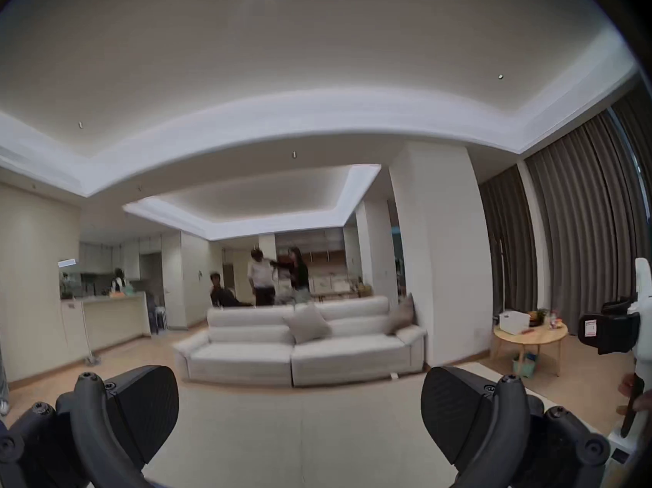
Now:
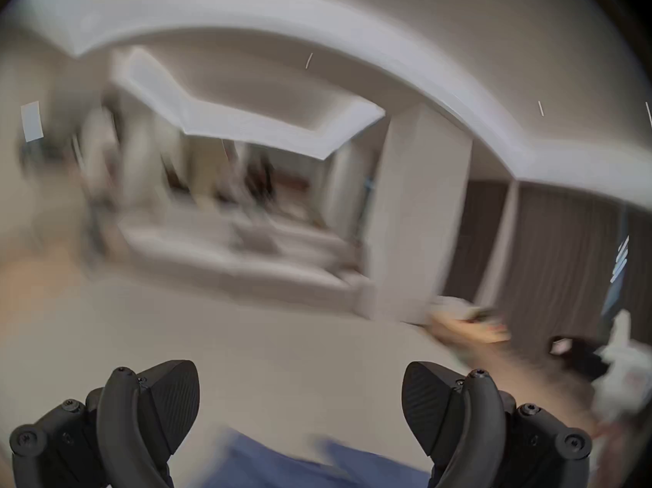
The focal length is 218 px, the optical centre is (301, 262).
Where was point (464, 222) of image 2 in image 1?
[495, 227]
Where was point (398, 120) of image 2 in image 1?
[395, 166]
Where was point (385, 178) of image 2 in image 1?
[406, 225]
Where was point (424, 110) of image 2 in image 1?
[413, 144]
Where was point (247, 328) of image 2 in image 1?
[317, 422]
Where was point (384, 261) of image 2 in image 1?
[435, 306]
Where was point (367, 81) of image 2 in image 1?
[352, 142]
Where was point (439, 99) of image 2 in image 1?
[420, 126]
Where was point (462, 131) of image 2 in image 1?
[453, 144]
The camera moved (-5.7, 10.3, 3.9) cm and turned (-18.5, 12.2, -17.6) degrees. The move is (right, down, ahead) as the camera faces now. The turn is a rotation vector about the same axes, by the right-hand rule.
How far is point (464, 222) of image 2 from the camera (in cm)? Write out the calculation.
In image 1: (495, 227)
Lens distortion: too large to triangulate
Depth ≈ 313.8 cm
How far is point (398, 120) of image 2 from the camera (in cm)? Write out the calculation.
In image 1: (395, 166)
Lens distortion: too large to triangulate
Depth ≈ 189.4 cm
